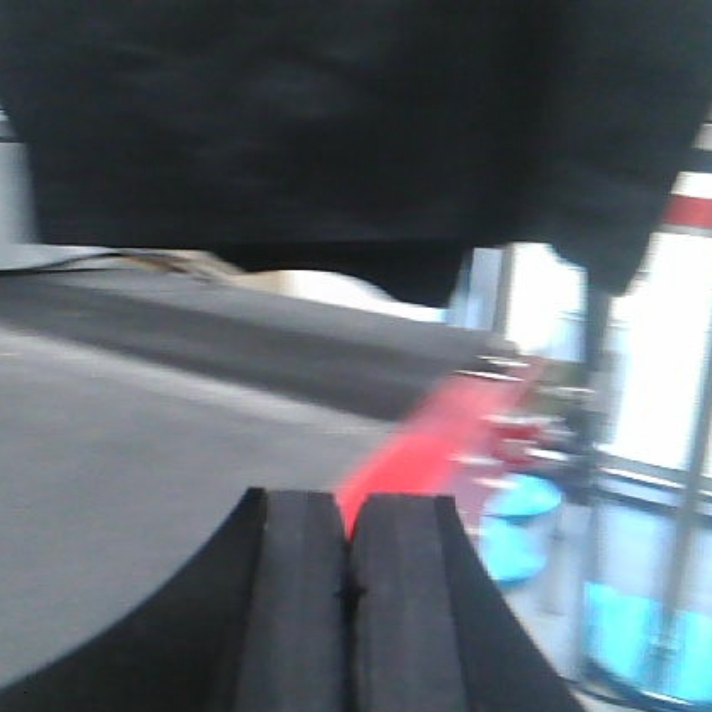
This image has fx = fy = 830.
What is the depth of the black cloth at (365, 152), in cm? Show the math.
Real size ≈ 56.2 cm
Edge pixels: (26, 152), (690, 152)
Size in the image = 690 - 26 = 664 px
Distance from the camera = focal length · real size / size in the image = 830 · 56.2 / 664 = 70.2 cm
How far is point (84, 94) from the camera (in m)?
0.707
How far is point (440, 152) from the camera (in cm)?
65.4
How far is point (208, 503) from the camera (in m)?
0.446
